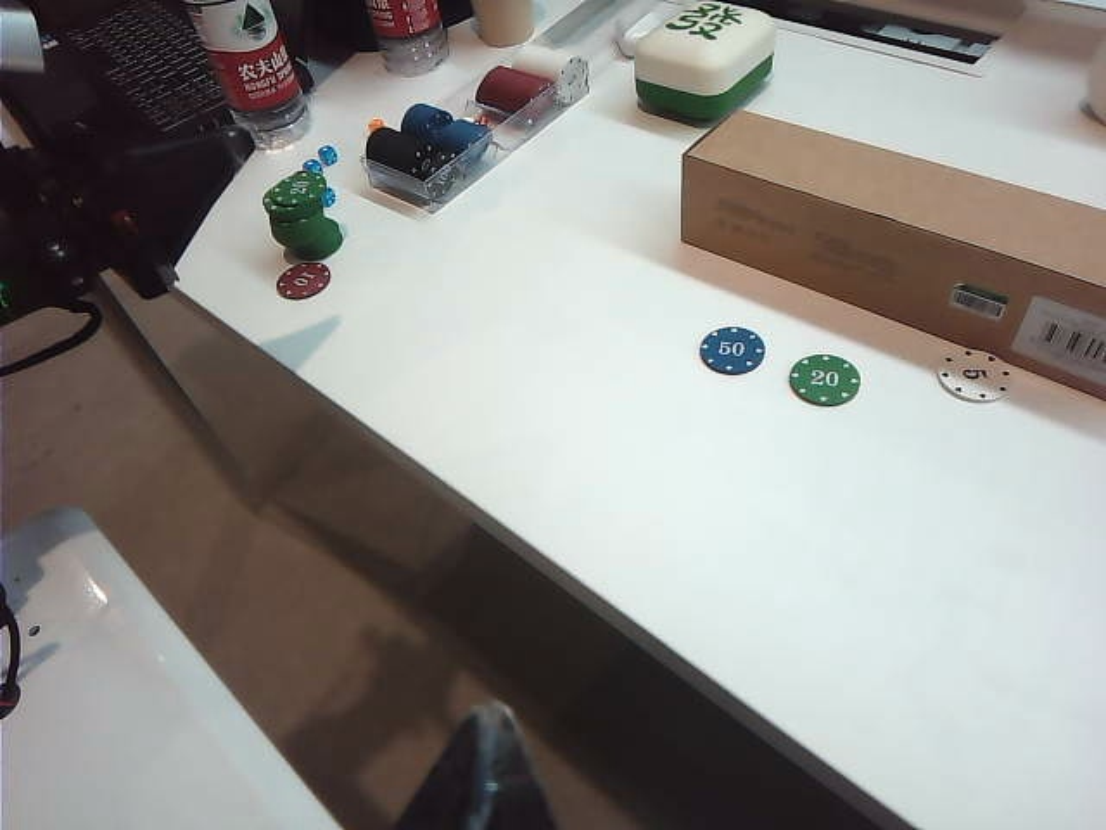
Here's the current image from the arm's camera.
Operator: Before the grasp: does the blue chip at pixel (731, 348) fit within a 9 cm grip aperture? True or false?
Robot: true
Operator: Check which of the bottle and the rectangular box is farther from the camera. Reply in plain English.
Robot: The bottle is the farther one.
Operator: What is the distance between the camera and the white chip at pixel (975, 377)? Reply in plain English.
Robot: 43.9 cm from the camera.
